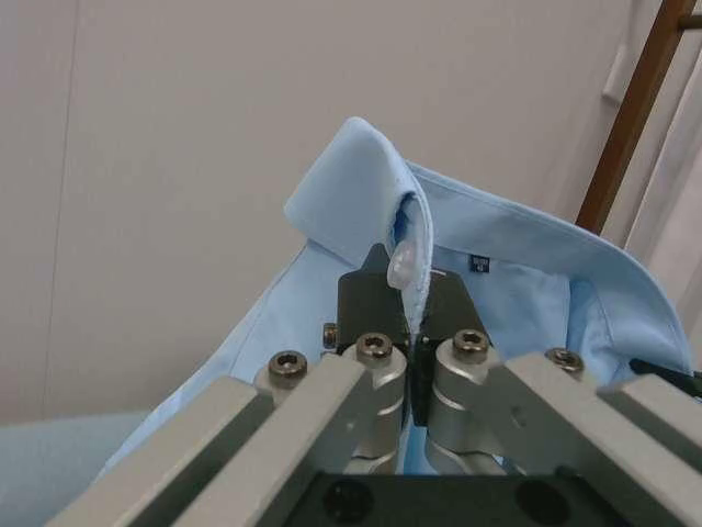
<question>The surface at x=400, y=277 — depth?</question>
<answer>Roughly 15.4 cm.</answer>
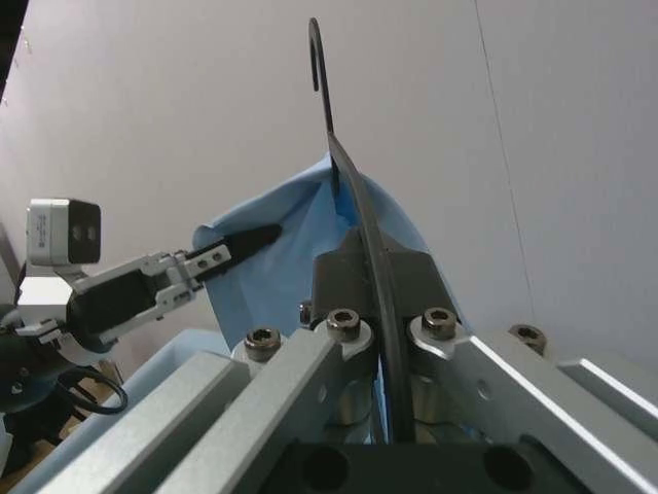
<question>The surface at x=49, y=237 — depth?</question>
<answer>Roughly 13.5 cm.</answer>
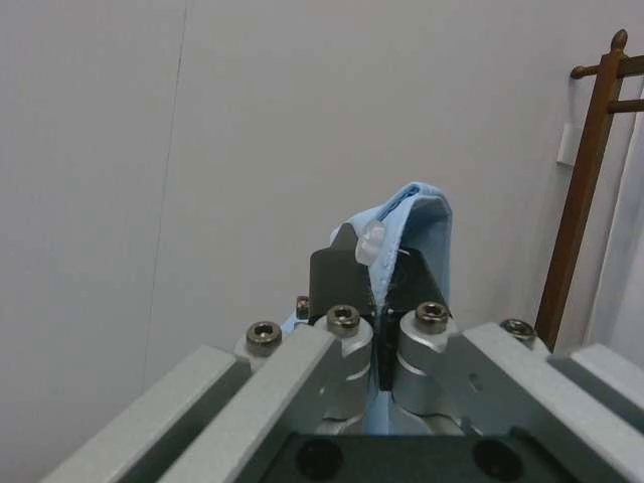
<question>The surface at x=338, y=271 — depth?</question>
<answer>Roughly 16.1 cm.</answer>
